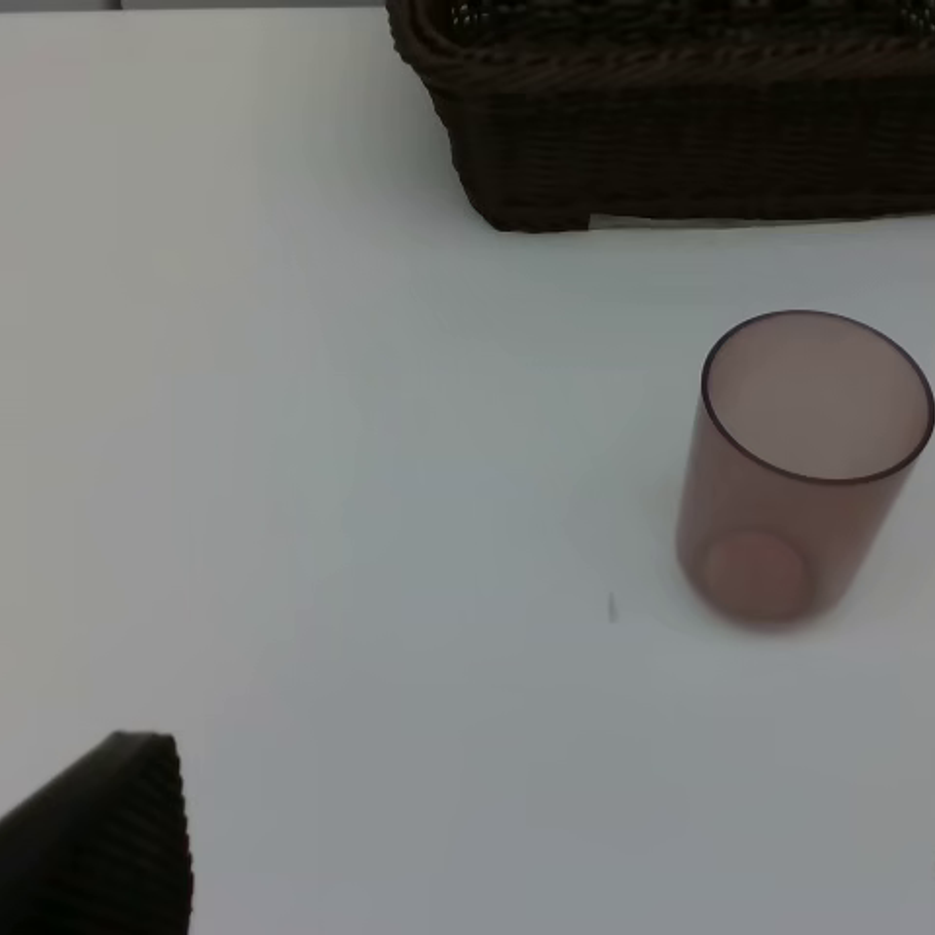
the dark brown basket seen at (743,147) sideways distance from gripper: 0.086m right
fingertip plane to the dark brown basket: 0.406m
